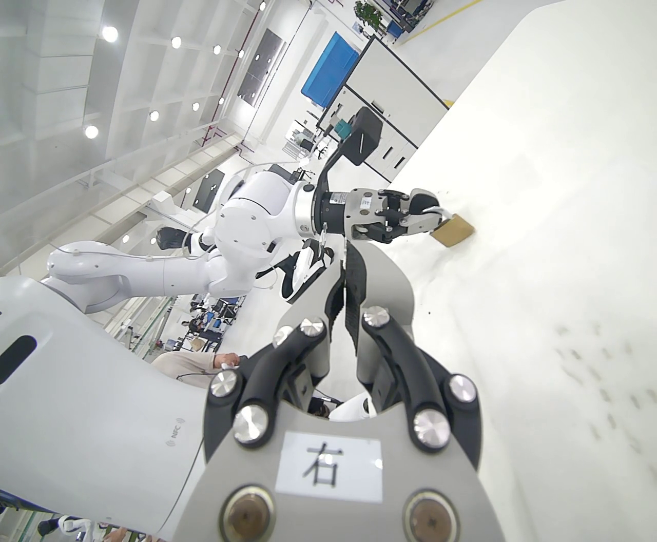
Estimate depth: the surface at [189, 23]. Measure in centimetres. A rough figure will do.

354

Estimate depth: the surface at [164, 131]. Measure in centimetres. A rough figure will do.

447

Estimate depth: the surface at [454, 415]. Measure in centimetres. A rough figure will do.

6

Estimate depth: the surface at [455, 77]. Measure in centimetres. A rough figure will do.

236

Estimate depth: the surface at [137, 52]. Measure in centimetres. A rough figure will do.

306

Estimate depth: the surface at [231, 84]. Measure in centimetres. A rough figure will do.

532

